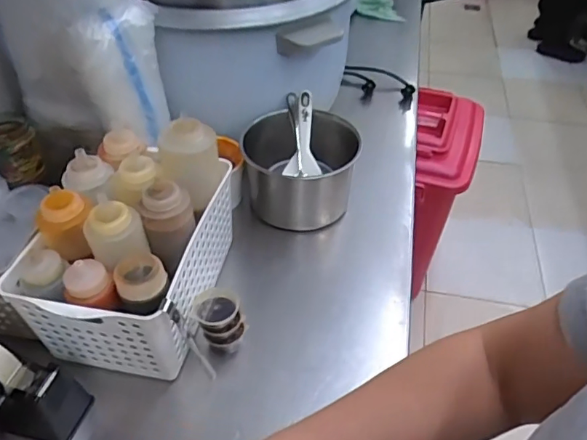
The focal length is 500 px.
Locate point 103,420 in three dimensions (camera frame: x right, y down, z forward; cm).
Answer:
(-22.4, 23.7, 58.2)

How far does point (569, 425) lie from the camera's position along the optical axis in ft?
0.776

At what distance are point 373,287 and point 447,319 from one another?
1157 mm

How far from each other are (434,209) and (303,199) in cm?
75.8

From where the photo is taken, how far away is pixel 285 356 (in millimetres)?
595

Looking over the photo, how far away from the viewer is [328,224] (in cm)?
76.5

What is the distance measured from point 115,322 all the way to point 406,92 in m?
0.801

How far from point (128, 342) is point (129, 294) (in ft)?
0.210

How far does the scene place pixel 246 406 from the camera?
0.566 metres

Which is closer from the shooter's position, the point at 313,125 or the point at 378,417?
the point at 378,417

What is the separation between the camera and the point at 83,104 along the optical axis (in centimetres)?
67.9

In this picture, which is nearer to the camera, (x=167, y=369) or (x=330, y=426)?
(x=330, y=426)

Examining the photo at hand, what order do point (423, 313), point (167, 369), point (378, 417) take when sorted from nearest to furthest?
1. point (378, 417)
2. point (167, 369)
3. point (423, 313)

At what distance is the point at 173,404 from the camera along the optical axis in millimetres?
570

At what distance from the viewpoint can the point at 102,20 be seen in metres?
0.574

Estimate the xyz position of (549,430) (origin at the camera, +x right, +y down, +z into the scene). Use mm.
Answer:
(129, 106, 250)

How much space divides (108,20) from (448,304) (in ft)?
4.928

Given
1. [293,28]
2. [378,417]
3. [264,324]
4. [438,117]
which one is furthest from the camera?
[438,117]

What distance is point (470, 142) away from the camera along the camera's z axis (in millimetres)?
1496

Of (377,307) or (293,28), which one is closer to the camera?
(377,307)

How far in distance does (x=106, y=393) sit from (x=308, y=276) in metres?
0.299

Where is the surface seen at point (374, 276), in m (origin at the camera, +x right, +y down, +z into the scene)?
(0.115, 0.081, 0.713)

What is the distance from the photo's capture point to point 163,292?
19.65 inches
